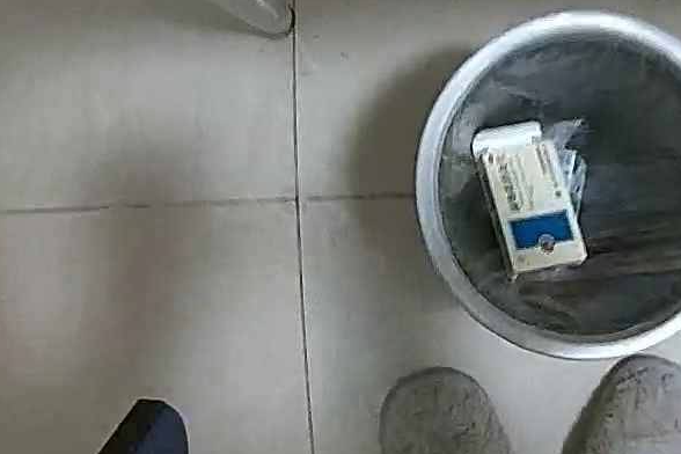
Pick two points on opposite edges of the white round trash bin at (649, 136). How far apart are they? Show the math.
Real span: about 25.7 cm
Edges: (583, 12), (583, 358)
Span in pixels = 358 - 12 = 346 px
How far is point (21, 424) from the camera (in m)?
0.757
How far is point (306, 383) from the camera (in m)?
0.770
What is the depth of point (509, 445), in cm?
74.4
